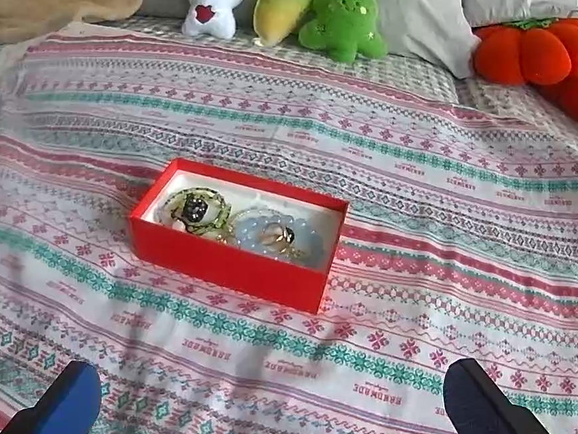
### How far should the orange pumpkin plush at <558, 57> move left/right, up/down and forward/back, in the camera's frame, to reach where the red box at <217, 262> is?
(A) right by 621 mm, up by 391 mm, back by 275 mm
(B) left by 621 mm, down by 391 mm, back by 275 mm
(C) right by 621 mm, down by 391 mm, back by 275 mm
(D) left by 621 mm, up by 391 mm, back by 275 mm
B

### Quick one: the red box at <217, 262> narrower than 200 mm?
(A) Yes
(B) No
A

